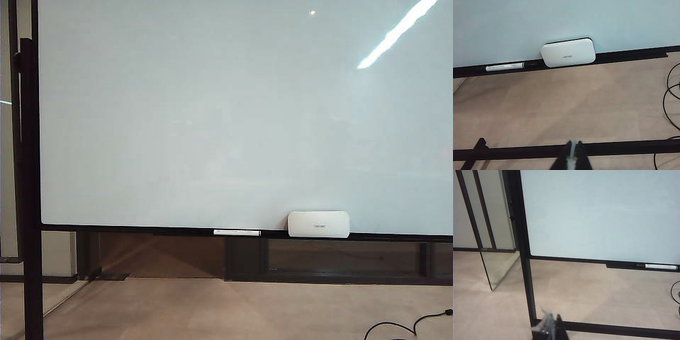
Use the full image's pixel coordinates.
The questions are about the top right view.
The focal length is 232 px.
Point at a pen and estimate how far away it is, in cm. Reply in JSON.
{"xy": [507, 66], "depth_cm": 60.7}
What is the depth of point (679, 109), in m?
1.257
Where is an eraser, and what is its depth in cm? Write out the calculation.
Pixel: (569, 53)
Edges: (542, 57), (594, 49)
Size in the image = √((594 − 542)² + (57 − 49)²) = 53 px
True size ≈ 13.1 cm
Distance = focal length × true size ÷ size in the image = 232 × 13.1 ÷ 53 = 57.3 cm
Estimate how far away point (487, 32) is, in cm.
57.8
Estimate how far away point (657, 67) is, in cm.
161.4
